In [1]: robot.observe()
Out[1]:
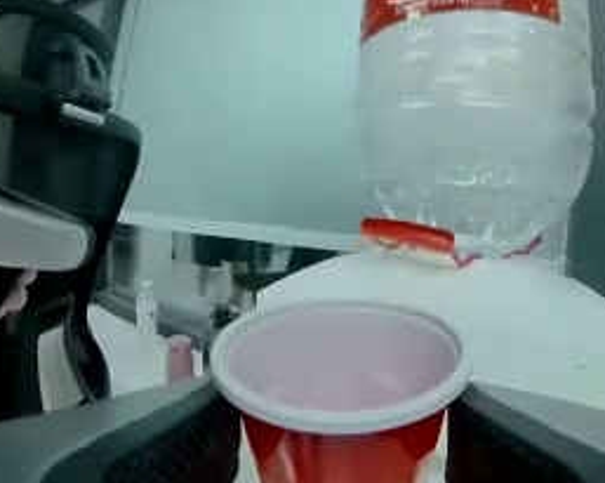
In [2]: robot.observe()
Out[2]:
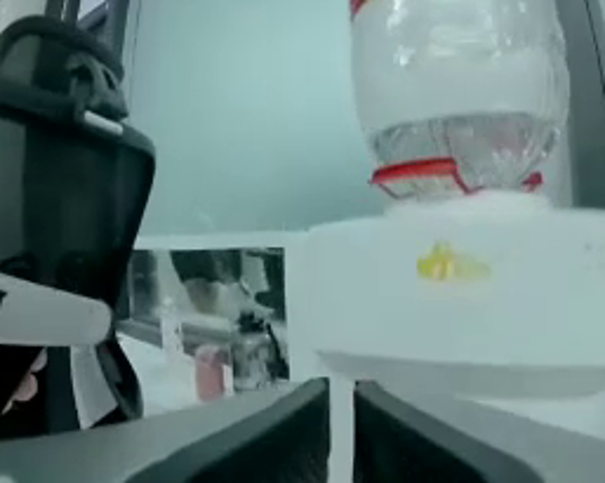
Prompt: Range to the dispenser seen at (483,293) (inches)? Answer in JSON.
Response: {"answer_in": 8.6}

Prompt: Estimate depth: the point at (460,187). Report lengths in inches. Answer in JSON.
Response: {"answer_in": 11.2}

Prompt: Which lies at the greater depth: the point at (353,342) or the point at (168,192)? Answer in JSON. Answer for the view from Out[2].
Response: {"answer": "point at (168,192)"}

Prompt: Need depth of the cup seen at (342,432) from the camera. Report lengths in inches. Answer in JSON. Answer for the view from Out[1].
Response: {"answer_in": 2.6}

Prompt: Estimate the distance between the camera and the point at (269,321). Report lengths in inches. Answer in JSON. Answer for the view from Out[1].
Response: {"answer_in": 4.0}

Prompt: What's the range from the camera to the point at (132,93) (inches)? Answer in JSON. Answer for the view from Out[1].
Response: {"answer_in": 50.9}

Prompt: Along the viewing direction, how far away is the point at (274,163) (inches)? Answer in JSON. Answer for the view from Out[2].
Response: {"answer_in": 41.7}

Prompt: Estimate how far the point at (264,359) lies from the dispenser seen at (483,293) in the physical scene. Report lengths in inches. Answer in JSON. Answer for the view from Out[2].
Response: {"answer_in": 31.7}

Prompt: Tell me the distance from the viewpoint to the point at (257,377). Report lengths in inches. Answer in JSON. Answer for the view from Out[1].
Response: {"answer_in": 3.8}

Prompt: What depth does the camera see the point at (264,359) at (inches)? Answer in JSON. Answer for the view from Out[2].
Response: {"answer_in": 37.0}

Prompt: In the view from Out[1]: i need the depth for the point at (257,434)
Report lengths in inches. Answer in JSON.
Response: {"answer_in": 3.1}

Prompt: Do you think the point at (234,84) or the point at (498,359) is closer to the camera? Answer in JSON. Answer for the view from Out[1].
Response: {"answer": "point at (498,359)"}

